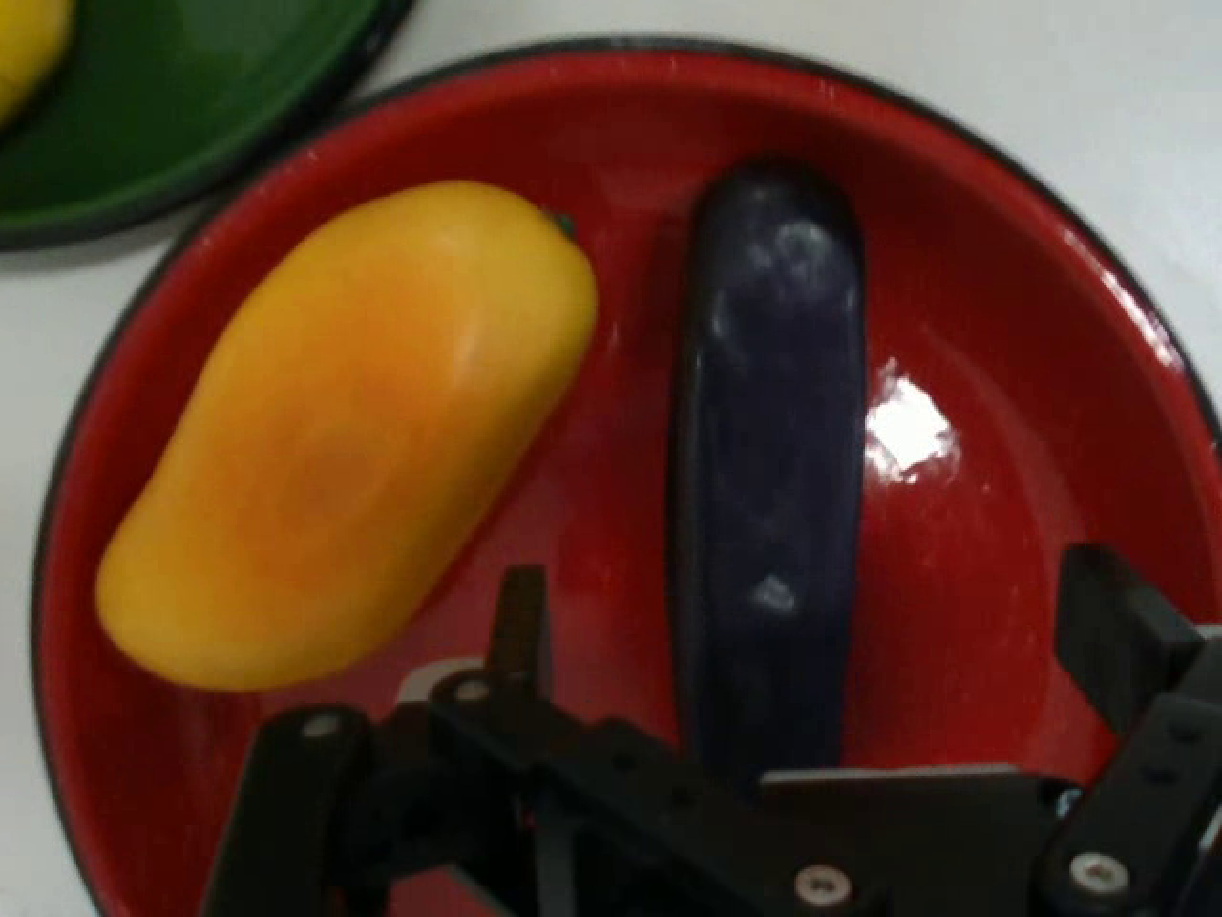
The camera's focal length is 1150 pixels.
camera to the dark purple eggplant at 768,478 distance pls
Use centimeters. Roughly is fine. about 22 centimeters
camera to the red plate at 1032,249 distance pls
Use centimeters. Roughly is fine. about 22 centimeters
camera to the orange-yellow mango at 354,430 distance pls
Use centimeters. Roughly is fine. about 21 centimeters
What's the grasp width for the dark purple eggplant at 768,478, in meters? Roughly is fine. about 0.04 meters
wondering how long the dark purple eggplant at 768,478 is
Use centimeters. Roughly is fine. about 12 centimeters
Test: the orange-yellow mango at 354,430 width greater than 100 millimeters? no
